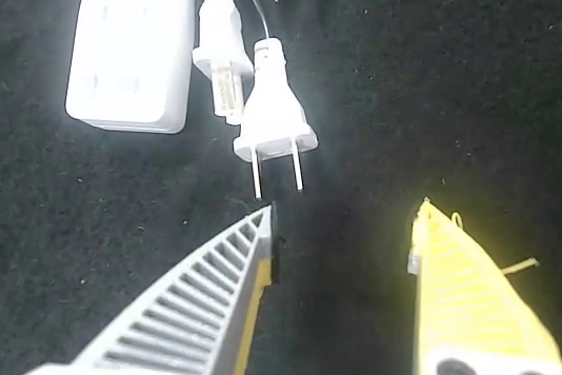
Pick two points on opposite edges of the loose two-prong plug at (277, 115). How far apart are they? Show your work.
Actual size ≈ 1.9 cm
Endpoints: (240, 130), (301, 107)
Size in the image = √((301 - 240)² + (130 - 107)²) = 65 px
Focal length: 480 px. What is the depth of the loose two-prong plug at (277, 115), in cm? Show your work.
Distance = focal length · actual size / size in the image = 480 · 1.9 / 65 = 14.0 cm
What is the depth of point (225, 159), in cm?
15.1
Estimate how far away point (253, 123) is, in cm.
14.1
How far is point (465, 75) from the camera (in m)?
0.156
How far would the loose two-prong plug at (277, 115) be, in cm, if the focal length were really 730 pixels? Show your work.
Distance = focal length · actual size / size in the image = 730 · 1.9 / 65 = 21.3 cm
